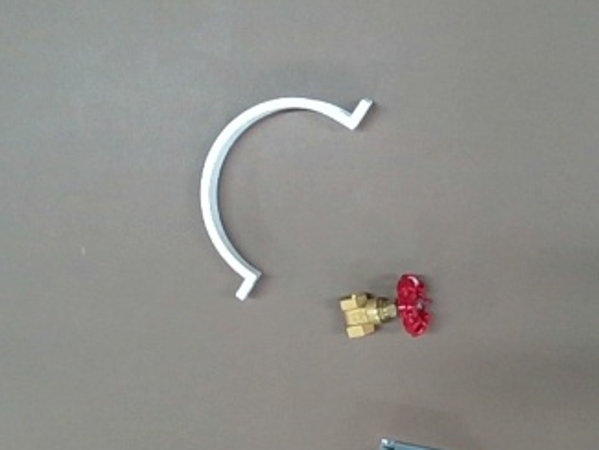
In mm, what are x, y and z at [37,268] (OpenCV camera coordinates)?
(-240, 41, 676)

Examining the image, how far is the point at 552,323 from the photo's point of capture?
59.9cm

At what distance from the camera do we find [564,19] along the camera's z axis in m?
0.578

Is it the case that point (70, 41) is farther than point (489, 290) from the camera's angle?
Yes

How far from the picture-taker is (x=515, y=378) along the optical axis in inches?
23.93

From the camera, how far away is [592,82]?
578 mm

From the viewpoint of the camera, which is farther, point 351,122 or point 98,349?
point 98,349

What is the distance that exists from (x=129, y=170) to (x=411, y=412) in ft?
1.085

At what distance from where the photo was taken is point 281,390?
646 millimetres

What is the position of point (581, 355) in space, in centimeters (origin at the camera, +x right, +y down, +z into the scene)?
(24.5, 11.3, 59.6)

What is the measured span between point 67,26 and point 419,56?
304 millimetres

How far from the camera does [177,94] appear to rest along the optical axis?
63.9cm

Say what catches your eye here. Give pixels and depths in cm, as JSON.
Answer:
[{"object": "red-handled brass valve", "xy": [389, 310], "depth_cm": 60.2}, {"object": "white curved bracket", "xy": [212, 185], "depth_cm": 62.5}]

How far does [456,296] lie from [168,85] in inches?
12.10

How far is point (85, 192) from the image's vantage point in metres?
0.661

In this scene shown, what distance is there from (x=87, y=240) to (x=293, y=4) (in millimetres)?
277

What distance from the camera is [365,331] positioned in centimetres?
60.6
